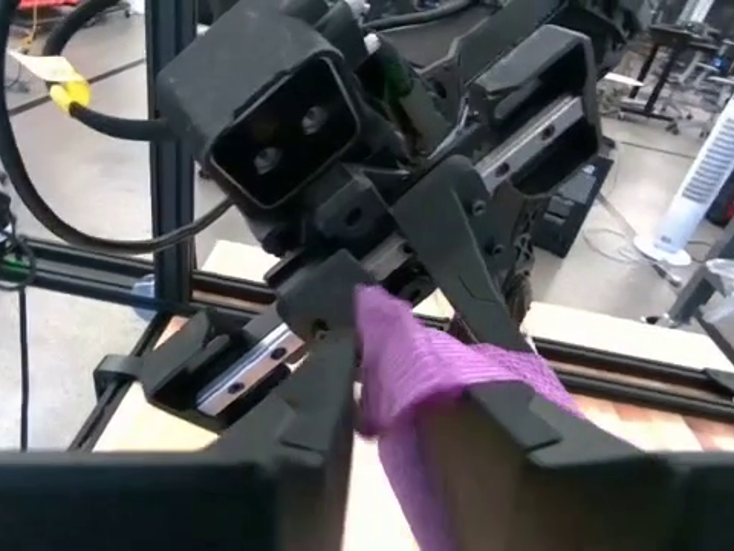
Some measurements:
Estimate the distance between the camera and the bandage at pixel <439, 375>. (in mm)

85 millimeters

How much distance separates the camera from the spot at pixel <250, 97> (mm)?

136 millimeters

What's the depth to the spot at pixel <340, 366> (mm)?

84 millimeters

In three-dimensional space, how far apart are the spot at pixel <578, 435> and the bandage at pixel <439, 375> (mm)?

26 millimeters

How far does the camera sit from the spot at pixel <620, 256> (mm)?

2796 millimeters

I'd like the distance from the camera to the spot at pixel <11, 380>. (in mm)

1270 millimeters

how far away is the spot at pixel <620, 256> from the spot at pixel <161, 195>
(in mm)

2805 millimeters

